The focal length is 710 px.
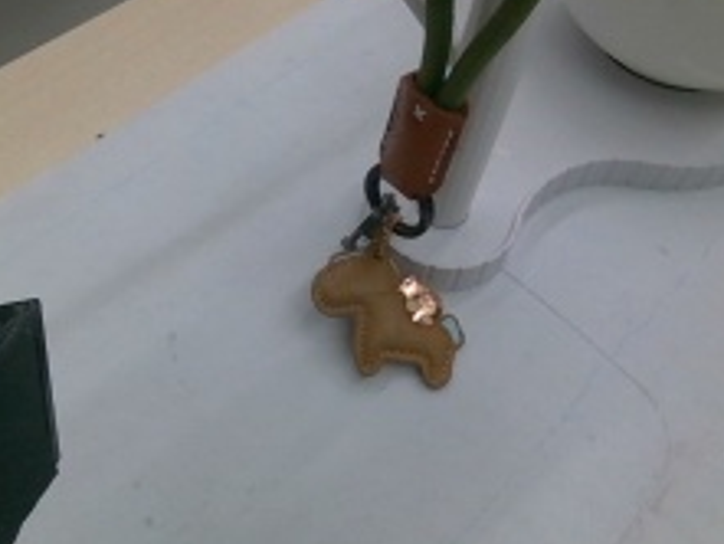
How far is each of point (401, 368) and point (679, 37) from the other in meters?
0.159

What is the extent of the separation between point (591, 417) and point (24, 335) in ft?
0.685

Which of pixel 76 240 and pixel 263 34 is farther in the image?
pixel 263 34

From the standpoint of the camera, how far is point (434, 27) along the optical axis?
18.6 cm

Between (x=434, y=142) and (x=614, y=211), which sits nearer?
(x=434, y=142)

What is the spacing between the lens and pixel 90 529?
0.210 meters

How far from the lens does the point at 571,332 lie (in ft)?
0.861

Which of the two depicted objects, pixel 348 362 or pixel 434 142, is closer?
pixel 434 142

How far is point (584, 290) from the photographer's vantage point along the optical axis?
272 mm

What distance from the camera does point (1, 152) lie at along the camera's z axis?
0.297m

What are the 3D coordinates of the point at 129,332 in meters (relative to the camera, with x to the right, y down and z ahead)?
(-0.082, 0.021, 0.244)

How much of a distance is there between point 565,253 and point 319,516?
0.138 m

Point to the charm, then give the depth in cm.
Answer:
[384, 312], 24.4 cm

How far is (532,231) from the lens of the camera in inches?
11.18

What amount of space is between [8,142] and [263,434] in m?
0.177

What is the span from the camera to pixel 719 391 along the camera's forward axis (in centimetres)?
25.6

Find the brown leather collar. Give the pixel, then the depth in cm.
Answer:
[424, 139], 20.6 cm

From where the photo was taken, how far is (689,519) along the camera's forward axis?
0.232 metres

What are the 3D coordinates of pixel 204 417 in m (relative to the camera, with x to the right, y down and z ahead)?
(-0.052, 0.048, 0.232)
